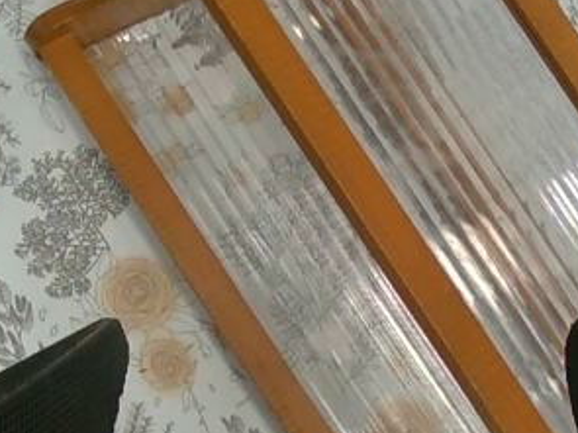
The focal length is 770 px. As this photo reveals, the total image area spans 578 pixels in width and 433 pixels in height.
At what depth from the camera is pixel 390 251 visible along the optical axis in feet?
0.970

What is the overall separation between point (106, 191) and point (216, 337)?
4.01 inches

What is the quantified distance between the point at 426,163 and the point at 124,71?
0.192m

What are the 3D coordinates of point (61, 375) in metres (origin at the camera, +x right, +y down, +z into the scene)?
(-0.034, 0.024, 0.118)

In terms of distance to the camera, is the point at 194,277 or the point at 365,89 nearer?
the point at 194,277

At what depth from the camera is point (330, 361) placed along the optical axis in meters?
0.441

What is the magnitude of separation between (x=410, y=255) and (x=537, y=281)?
0.225 metres

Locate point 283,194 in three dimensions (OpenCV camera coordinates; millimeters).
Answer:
(-3, -13, 461)

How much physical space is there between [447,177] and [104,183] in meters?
0.211

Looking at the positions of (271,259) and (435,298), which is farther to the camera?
(271,259)

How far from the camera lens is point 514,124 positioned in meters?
0.514

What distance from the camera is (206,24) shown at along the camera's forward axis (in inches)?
18.76

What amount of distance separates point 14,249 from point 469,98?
11.69 inches

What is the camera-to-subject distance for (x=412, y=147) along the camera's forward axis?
490mm

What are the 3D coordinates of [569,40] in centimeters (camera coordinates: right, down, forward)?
(12.8, -8.1, 34.4)

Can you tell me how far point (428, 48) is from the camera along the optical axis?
1.681ft

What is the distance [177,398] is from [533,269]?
0.239 m

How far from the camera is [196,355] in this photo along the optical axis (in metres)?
0.426

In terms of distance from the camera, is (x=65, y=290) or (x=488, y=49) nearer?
(x=65, y=290)

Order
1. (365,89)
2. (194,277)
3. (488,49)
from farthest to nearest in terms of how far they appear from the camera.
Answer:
(488,49) > (365,89) > (194,277)

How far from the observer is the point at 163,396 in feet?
1.367

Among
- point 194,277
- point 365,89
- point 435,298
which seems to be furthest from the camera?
point 365,89

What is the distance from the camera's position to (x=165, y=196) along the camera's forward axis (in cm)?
42.0
